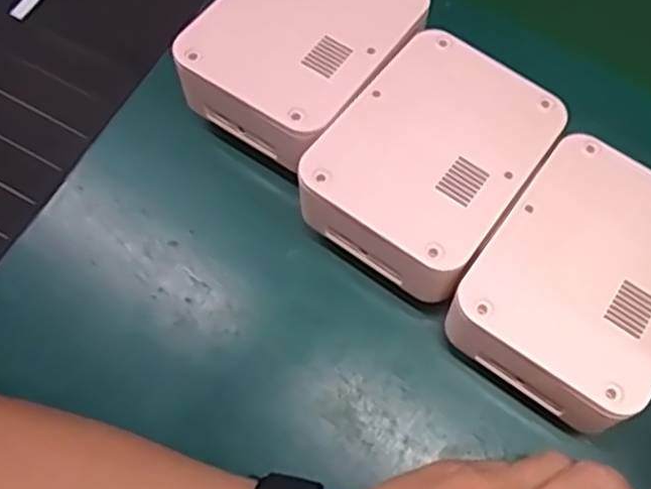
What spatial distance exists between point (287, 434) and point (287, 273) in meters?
0.087

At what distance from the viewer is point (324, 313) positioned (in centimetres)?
40.0

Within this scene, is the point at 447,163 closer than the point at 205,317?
Yes

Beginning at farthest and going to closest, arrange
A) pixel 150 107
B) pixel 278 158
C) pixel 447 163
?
pixel 150 107
pixel 278 158
pixel 447 163

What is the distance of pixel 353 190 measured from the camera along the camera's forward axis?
353 millimetres

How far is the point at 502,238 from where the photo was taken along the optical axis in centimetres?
34.2

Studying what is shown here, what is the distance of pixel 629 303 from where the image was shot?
32.7 cm

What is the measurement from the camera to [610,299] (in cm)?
32.7

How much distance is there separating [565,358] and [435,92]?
0.509 feet

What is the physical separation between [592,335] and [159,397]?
220mm

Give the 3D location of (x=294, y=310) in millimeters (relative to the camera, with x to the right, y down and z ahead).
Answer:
(-15, 36, 399)

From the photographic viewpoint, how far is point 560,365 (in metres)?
0.315

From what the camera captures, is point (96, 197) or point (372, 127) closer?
point (372, 127)

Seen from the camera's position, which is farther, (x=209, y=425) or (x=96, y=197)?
(x=96, y=197)

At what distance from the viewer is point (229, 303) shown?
1.323ft

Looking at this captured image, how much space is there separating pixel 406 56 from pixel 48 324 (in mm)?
239

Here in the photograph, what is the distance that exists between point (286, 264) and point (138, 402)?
105mm

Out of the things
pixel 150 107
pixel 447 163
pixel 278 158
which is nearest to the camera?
pixel 447 163

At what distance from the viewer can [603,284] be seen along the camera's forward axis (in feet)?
1.084

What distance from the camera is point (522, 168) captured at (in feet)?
1.174

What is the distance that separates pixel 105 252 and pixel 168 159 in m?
0.064

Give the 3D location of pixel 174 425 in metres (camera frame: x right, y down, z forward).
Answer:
(-0.076, 0.093, 0.381)

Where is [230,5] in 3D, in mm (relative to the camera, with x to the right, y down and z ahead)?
(-51, -133, 399)
